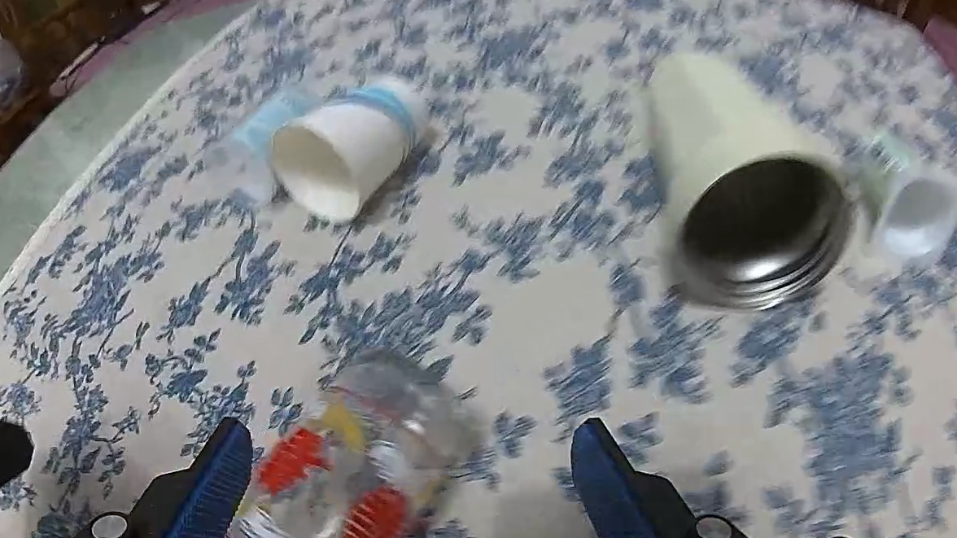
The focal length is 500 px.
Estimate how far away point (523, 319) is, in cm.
23.5
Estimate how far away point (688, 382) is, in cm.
19.5
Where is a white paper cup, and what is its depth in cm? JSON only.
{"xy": [330, 158], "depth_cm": 27.4}
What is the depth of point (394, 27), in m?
0.475
